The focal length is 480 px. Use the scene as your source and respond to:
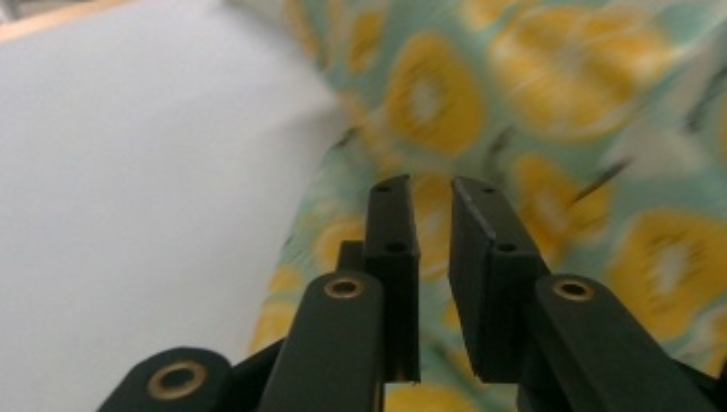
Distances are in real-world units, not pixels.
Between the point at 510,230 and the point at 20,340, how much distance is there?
9.34 inches

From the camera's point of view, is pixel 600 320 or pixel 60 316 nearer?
pixel 600 320

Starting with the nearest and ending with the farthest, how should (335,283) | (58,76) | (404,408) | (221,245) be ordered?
(335,283) < (404,408) < (221,245) < (58,76)

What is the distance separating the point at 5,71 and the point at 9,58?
1.7 cm

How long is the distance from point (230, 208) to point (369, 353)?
0.239 m

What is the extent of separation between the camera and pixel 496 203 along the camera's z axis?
104mm

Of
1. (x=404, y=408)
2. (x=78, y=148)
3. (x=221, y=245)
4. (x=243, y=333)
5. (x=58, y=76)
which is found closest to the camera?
(x=404, y=408)

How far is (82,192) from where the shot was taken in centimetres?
28.9

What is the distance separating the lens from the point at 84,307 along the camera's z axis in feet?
0.787

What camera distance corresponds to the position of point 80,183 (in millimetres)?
293

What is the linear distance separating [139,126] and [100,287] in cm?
12.5

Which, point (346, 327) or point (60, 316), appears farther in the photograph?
point (60, 316)

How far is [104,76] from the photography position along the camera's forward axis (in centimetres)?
36.5

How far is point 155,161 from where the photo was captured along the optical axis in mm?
308

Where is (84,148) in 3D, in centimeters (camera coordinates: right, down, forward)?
(-17.3, -3.5, 31.3)

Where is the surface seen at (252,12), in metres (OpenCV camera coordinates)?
(-0.095, -0.167, 0.428)

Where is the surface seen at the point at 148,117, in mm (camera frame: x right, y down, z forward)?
(-143, -59, 335)

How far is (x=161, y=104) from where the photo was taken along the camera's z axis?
1.132 feet

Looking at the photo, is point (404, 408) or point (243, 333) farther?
point (243, 333)

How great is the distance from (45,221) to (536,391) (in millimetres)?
285

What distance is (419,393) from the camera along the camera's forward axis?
0.639 feet

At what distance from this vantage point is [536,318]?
70mm

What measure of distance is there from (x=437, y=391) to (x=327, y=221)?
99 mm
